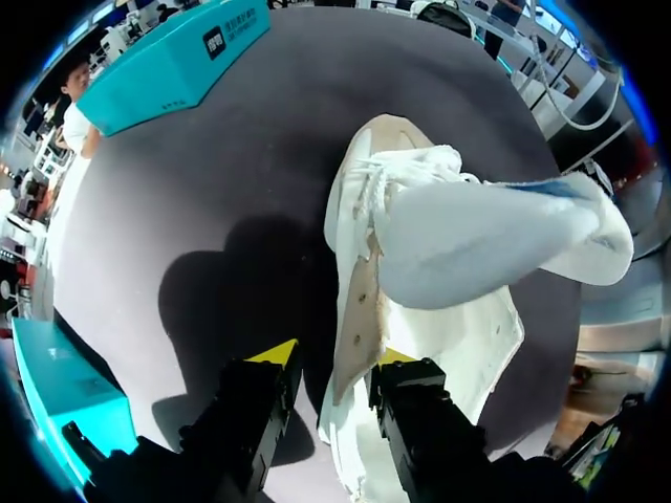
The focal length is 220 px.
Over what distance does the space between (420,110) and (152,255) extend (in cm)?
36.8

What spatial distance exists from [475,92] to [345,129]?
0.970ft

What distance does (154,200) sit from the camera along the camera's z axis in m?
0.19

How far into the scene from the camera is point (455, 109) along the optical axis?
0.24 metres

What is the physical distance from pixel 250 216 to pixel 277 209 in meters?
0.03

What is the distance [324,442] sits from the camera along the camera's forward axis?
147 mm

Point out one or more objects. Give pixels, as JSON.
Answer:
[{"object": "shoe", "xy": [419, 241]}]

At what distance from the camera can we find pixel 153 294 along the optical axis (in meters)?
0.17

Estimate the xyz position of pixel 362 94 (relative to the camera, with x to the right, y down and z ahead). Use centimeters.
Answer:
(3.8, -21.2, 23.2)

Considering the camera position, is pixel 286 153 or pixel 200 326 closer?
pixel 200 326

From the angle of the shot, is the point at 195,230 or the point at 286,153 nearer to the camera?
the point at 195,230

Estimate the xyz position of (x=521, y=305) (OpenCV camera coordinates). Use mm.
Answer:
(212, 55, 178)

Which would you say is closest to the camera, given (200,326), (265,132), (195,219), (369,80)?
(200,326)

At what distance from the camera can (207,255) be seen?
0.597 feet

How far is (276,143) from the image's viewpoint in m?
0.21

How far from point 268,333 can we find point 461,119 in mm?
355

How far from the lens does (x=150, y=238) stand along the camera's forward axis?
18.4 centimetres

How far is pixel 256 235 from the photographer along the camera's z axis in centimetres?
18.7
